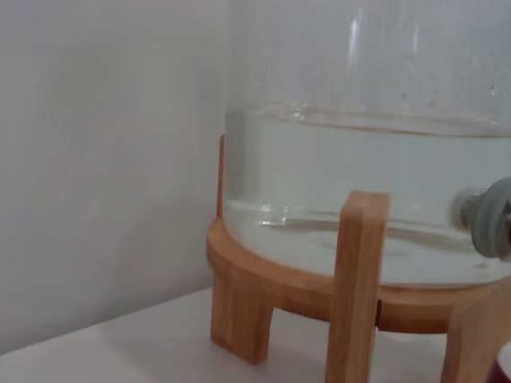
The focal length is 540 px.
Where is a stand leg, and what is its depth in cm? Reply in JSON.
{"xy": [356, 307], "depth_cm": 18.2}
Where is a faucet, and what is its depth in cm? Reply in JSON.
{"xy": [510, 222], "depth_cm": 21.8}
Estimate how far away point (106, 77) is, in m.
0.353
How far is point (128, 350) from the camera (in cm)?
35.6
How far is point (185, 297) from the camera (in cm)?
43.6
